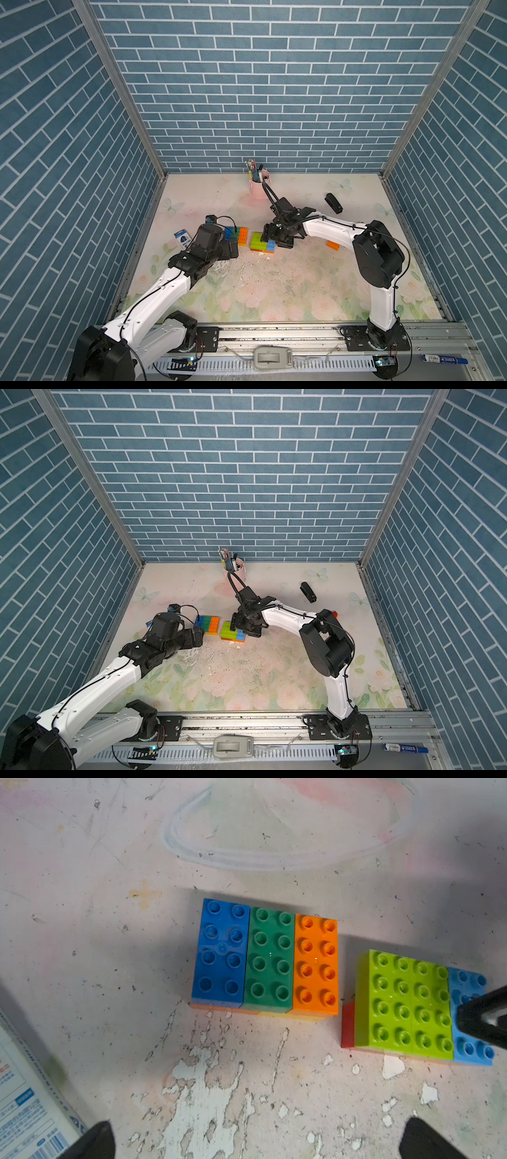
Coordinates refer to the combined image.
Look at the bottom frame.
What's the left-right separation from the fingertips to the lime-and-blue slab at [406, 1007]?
Right 101 millimetres.
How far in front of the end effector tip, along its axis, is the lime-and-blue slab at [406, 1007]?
102 millimetres.
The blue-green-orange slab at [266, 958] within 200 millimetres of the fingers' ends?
Yep.
